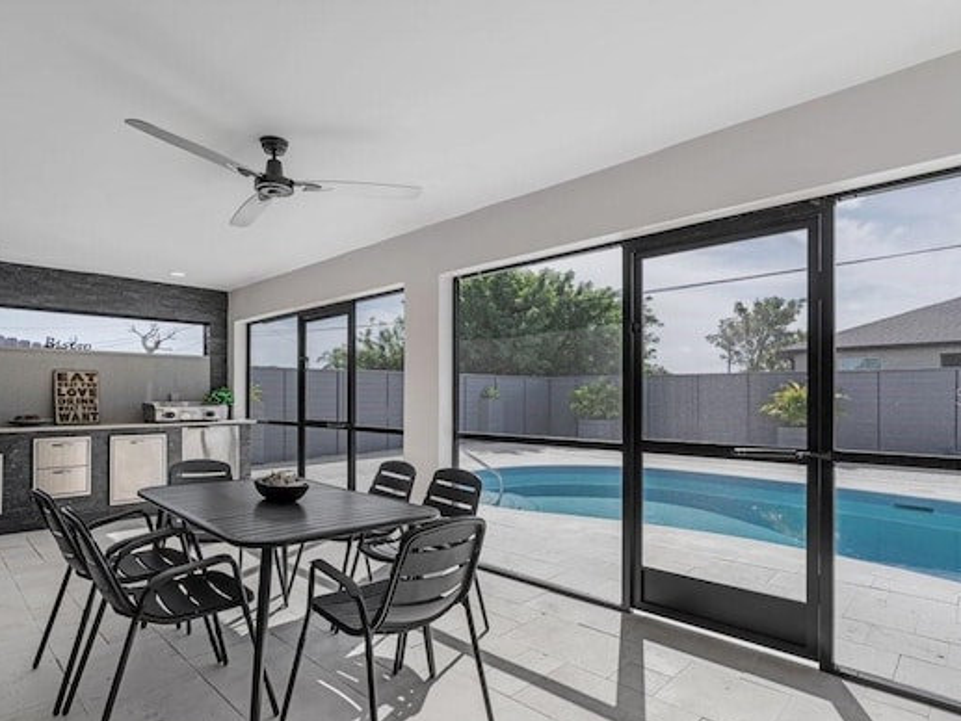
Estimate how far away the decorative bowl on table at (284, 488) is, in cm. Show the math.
Edges: (257, 491), (308, 483)
Physical size ≈ 26.4 cm
Size in pixels = √((308 - 257)² + (491 - 483)²) = 52 px
Focal length ≈ 590 px
Distance from the camera = focal length · physical size / size in pixels = 590 · 26.4 / 52 = 299.5 cm
